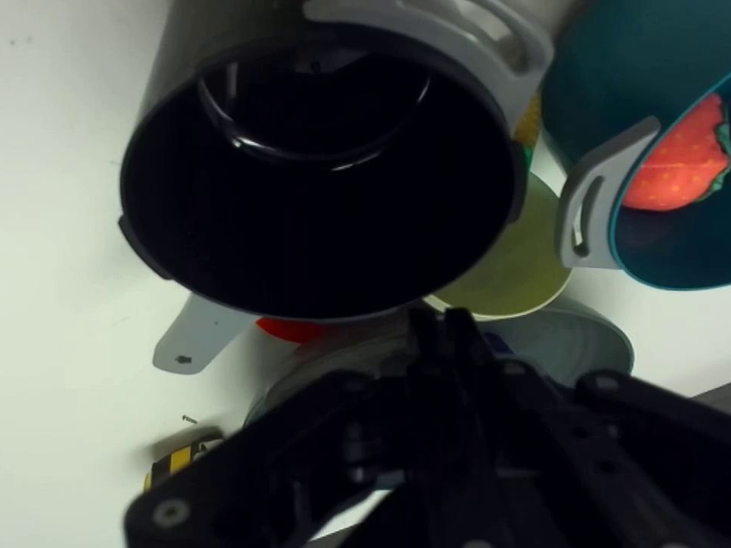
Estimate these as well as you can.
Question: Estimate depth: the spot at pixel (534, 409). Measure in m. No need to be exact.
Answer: ~0.11 m

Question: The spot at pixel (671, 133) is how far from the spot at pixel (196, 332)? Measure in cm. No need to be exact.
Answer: ~20 cm

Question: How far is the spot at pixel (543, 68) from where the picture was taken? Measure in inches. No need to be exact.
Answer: ~5 in

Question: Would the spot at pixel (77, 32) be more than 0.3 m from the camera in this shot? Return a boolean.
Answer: False

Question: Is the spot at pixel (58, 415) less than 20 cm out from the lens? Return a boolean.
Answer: False

